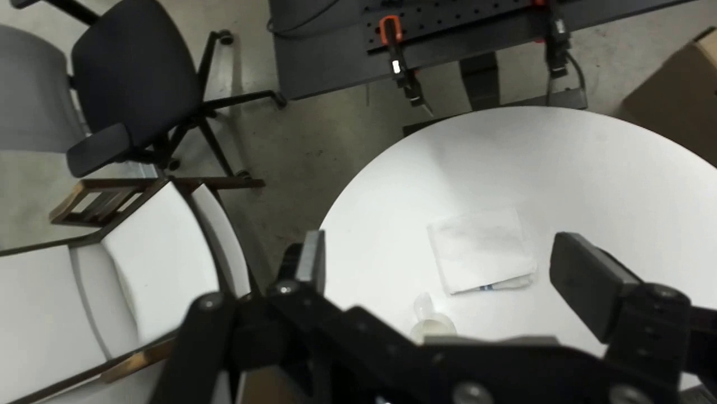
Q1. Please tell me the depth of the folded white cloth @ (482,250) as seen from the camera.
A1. about 33.3in

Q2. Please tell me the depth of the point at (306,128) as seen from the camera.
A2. about 87.1in

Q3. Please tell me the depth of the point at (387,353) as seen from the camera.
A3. about 3.4in

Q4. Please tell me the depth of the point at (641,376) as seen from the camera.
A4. about 3.1in

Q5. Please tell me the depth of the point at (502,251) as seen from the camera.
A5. about 32.8in

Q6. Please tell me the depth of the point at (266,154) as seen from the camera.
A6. about 90.3in

